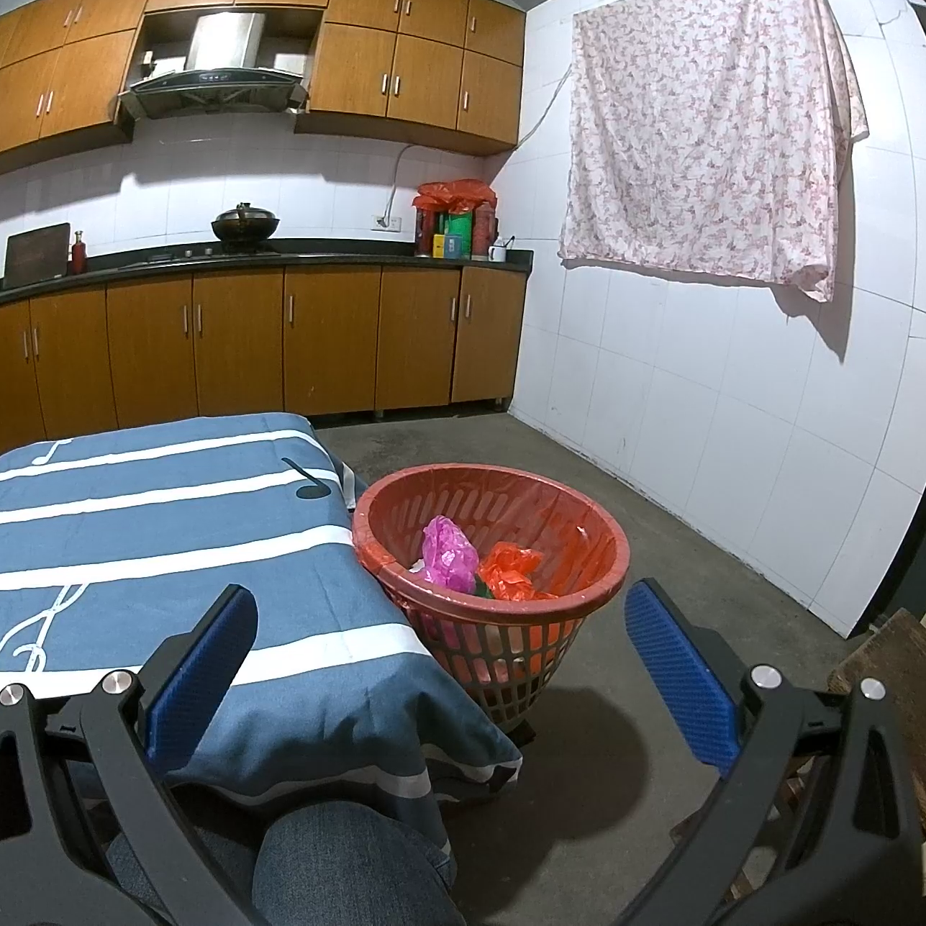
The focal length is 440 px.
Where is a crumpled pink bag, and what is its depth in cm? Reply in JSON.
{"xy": [447, 552], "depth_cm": 40.8}
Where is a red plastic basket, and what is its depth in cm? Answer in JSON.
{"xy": [595, 588], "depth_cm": 34.7}
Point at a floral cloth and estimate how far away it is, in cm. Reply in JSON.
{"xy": [710, 135], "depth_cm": 96.7}
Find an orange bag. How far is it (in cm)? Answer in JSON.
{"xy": [512, 567], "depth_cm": 46.9}
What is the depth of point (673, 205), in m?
1.211
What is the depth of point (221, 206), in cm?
173.7
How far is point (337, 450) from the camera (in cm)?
175.1
